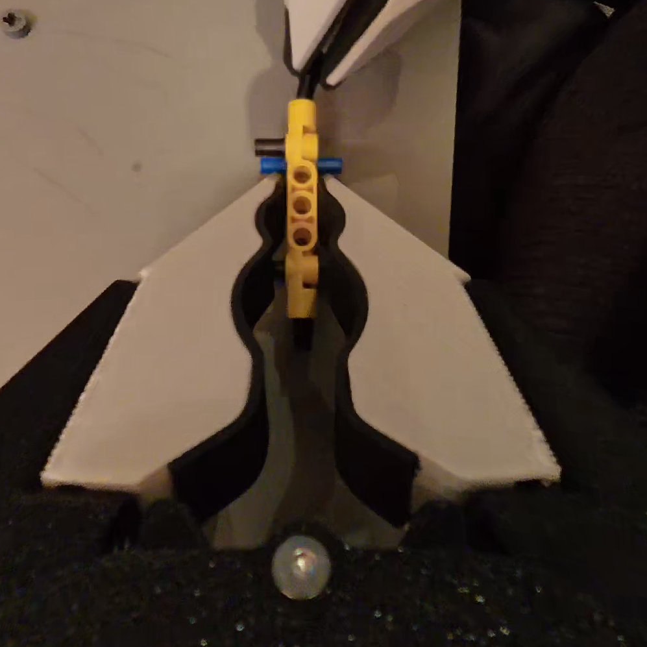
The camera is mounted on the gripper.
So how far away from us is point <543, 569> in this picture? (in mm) 62 millimetres
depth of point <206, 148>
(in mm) 148 millimetres
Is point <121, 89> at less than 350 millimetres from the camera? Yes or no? Yes
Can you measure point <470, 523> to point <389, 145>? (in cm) 12.4 centimetres
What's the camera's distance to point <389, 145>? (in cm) 16.1 centimetres
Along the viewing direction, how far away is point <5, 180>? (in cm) 13.5 centimetres
